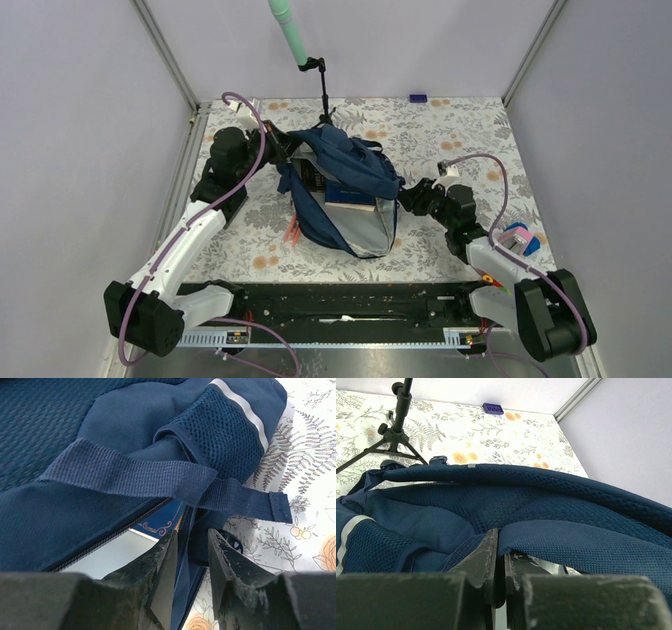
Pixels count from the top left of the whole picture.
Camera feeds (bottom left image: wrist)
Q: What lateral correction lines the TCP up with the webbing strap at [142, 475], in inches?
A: 1.1 inches to the left
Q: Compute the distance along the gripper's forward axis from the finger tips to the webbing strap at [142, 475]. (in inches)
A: 0.4 inches
